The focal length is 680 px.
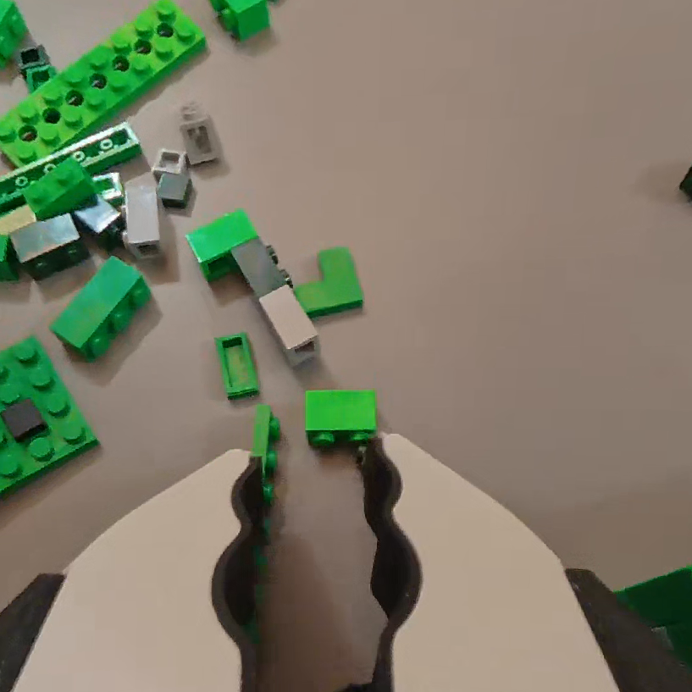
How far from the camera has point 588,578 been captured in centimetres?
8.9

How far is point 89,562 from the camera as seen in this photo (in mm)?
90

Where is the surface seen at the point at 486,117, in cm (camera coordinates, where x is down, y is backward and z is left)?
(-5.7, -20.4, -3.7)

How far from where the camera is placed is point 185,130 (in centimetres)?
19.4

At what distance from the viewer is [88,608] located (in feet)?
0.266

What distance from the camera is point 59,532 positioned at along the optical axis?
15.0cm

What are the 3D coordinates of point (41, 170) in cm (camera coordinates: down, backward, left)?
(-4.3, -19.3, 8.1)

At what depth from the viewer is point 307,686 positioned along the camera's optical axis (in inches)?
5.24

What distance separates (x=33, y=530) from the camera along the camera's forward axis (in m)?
0.150

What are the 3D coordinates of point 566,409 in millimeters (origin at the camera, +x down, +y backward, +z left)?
(17, -164, -52)

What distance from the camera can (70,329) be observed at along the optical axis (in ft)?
0.544

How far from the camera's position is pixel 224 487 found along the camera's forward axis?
10.8 cm
